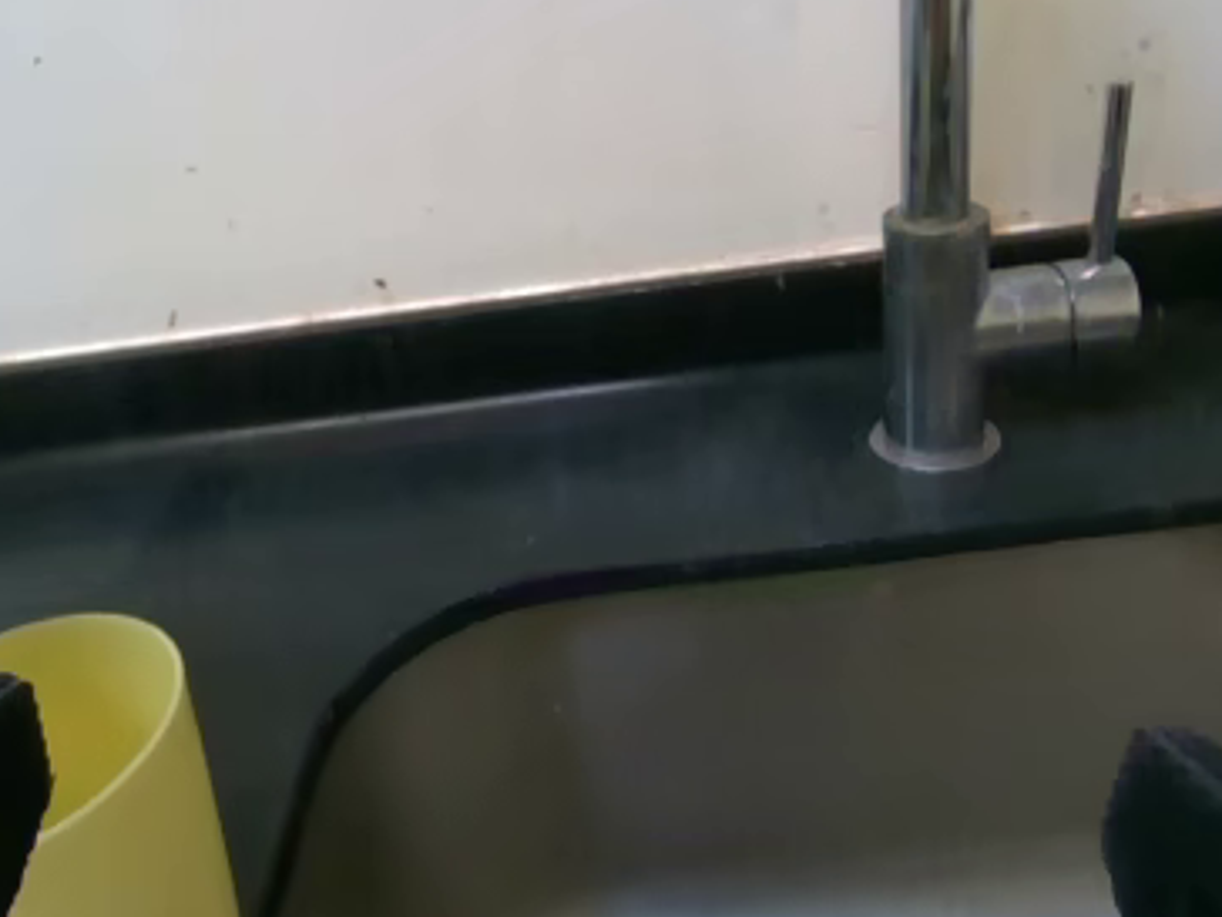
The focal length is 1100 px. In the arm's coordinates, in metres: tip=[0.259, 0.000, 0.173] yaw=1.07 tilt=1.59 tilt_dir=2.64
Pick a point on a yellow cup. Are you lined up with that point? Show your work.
Yellow cup: at (129, 898)
Where the gripper would land, going straight down: below the image
Gap right in the image ≈ -0.114 m
Gap up in the image ≈ 0.078 m
Image right, in the arm's axes = (cos(yaw), sin(yaw)) = (cos(1.07), sin(1.07)) = (0.480, 0.877)
Image up, in the arm's axes = (-sin(yaw), cos(yaw)) = (-0.877, 0.480)
Move = gap right × image right + gap up × image up = -0.114 × (0.480, 0.877) + 0.078 × (-0.877, 0.480) = (-0.123, -0.063) m
Goal = tip + move = (0.259, 0.000) + (-0.123, -0.063) = (0.136, -0.063) m
Length of the move = √((-0.123)² + (-0.063)²) = 0.138 m
Lined up (within 0.02 m)? 0.138 ≥ 0.02, so no
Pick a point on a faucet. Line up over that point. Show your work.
Faucet: at (971, 314)
Where the gripper would land, going straight down: below the image
Gap right in the image ≈ 0.118 m
Gap up in the image ≈ 0.293 m
Image right, in the arm's axes = (cos(yaw), sin(yaw)) = (cos(1.07), sin(1.07)) = (0.480, 0.877)
Image up, in the arm's axes = (-sin(yaw), cos(yaw)) = (-0.877, 0.480)
Move = gap right × image right + gap up × image up = 0.118 × (0.480, 0.877) + 0.293 × (-0.877, 0.480) = (-0.200, 0.244) m
Goal = tip + move = (0.259, 0.000) + (-0.200, 0.244) = (0.059, 0.244) m
Length of the move = √((-0.200)² + 0.244²) = 0.315 m
Lined up before moving (within 0.02 m)? 0.315 ≥ 0.02, so no
